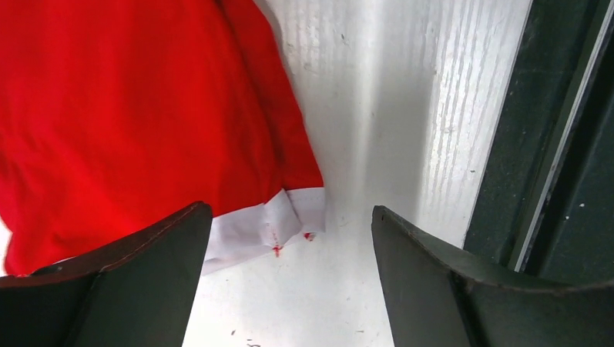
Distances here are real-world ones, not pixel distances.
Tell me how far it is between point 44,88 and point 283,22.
Approximately 12.0 centimeters.
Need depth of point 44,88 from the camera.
Approximately 15.6 centimeters.
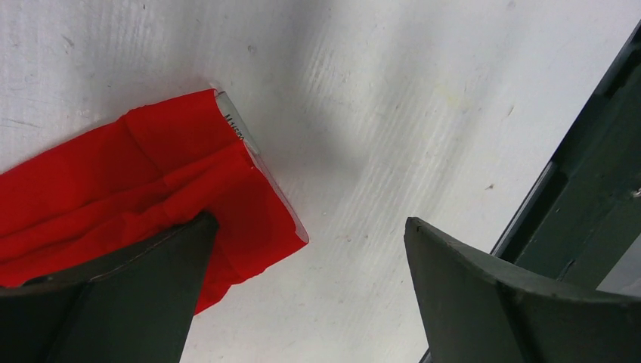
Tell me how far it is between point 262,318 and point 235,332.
Approximately 1.9 centimeters.
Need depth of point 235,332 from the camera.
Approximately 20.0 centimeters.
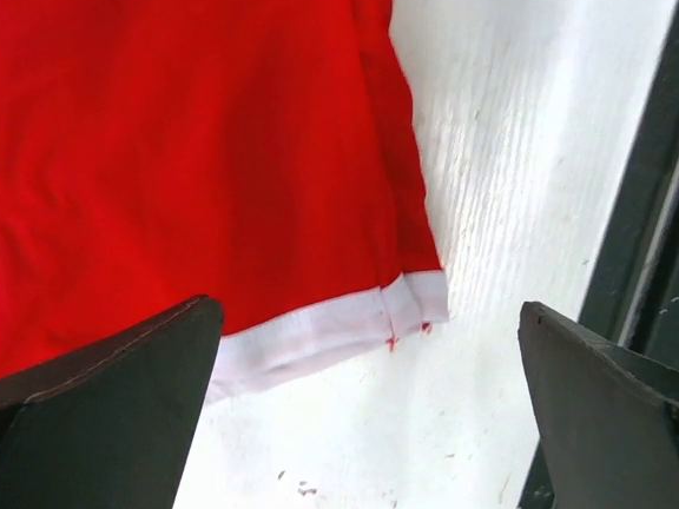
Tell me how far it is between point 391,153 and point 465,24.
Approximately 5.5 centimeters.
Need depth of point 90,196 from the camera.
Approximately 19.9 centimeters.
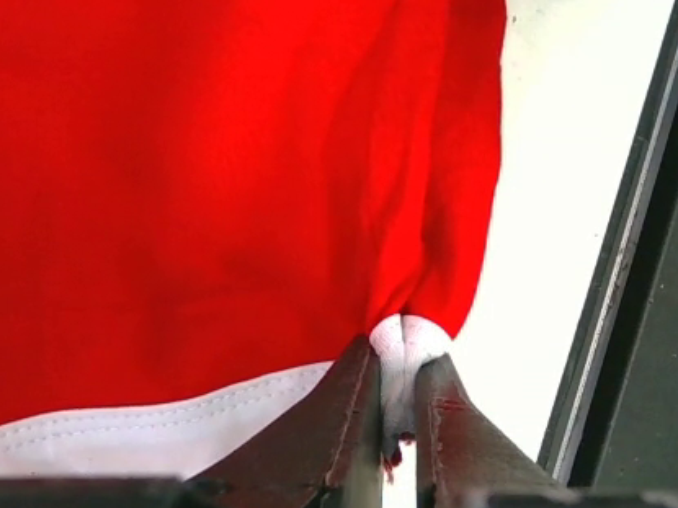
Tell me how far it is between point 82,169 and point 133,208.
Approximately 1.3 centimeters.
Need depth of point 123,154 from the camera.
Approximately 16.1 centimeters.
